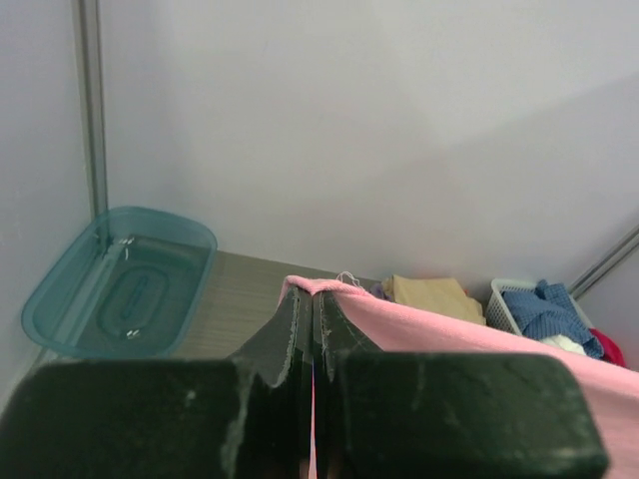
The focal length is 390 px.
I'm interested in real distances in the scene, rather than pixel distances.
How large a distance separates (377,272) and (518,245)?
0.347 metres

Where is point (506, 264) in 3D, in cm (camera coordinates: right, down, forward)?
(47.4, 5.9, 99.4)

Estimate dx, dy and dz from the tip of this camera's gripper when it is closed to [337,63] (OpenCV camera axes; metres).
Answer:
(0.033, -0.317, 0.505)

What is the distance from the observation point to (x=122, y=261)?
815 mm

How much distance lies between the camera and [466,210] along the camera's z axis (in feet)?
2.859

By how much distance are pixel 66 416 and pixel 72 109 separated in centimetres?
74.3

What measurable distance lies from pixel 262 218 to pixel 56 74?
0.440m

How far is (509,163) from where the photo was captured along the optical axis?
2.609 feet

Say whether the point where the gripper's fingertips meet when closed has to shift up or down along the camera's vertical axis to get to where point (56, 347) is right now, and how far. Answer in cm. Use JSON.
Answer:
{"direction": "down", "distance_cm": 14.8}

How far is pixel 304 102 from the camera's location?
697mm

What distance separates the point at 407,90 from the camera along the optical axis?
27.15 inches

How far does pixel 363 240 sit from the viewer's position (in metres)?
0.922

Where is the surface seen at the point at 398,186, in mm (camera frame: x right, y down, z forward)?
(164, -117, 822)

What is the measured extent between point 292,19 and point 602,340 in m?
0.950

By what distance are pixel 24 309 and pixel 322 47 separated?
62.9 centimetres

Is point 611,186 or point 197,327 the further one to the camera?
point 611,186

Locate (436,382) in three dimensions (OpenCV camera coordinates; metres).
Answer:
(0.010, 0.012, 0.033)

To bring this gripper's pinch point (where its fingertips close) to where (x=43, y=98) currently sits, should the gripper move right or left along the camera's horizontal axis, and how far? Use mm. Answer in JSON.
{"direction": "left", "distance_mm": 382}

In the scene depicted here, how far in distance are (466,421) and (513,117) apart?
2.691ft

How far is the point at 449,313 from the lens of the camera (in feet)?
2.993

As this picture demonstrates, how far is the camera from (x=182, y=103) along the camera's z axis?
2.261 feet

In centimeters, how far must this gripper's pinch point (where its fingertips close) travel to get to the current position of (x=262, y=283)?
75.6

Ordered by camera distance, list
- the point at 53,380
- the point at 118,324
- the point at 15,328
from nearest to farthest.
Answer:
the point at 53,380
the point at 15,328
the point at 118,324

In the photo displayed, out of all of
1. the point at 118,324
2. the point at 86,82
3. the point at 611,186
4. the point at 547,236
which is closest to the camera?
the point at 86,82

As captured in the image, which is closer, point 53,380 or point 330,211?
point 53,380

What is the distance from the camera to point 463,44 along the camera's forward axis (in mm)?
642

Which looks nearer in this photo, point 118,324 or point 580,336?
point 118,324
